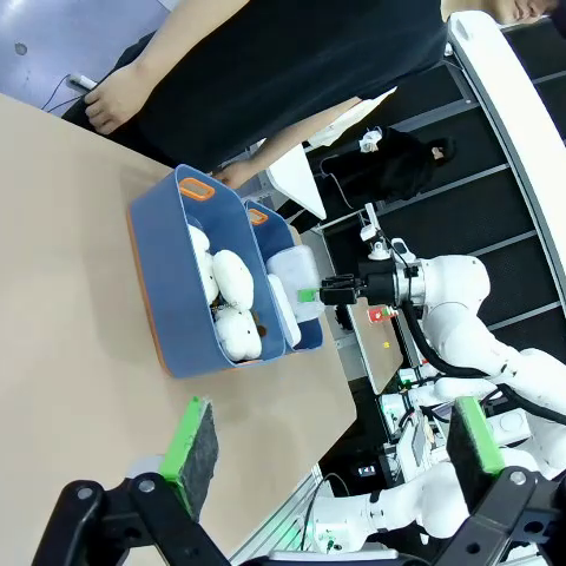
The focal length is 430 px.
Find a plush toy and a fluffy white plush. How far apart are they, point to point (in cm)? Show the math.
Plush toy: pixel (236, 329), depth ≈ 62.2 cm
Fluffy white plush: pixel (234, 277), depth ≈ 60.5 cm
Offset in the image plane ≈ 7.6 cm
Depth offset = 62.2 - 60.5 = 1.7 cm
Straight-line distance = √(offset in the image plane² + depth offset²) = √(7.6² + 1.7²) = 7.8 cm
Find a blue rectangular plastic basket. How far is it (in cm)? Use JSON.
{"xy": [183, 311], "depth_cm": 49.4}
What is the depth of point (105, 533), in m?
0.09
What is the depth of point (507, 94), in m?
4.17
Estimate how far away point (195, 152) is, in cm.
75.9
